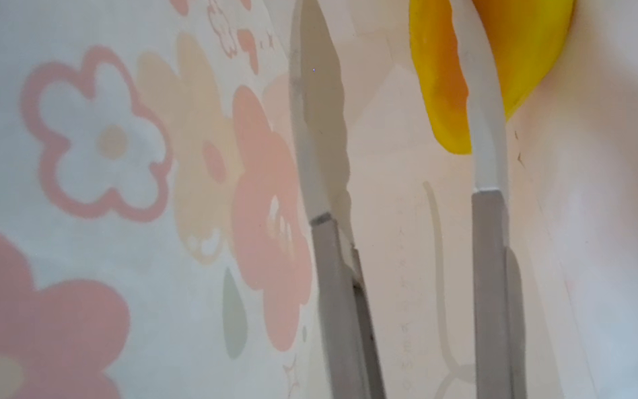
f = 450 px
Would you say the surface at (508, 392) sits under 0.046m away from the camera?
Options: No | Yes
No
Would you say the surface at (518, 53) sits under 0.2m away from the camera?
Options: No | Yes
Yes
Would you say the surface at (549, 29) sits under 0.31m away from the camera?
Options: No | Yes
Yes
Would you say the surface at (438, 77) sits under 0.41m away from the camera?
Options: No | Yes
Yes
